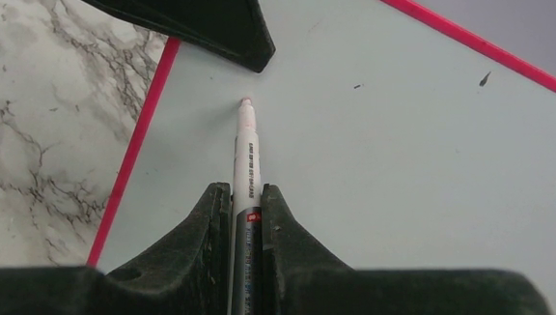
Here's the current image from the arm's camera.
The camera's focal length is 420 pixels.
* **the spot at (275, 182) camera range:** 0.23 metres
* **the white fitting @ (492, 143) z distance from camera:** can't see any white fitting
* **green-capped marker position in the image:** not in frame
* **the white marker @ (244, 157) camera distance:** 0.16 metres
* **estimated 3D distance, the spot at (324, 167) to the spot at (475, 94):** 0.08 metres
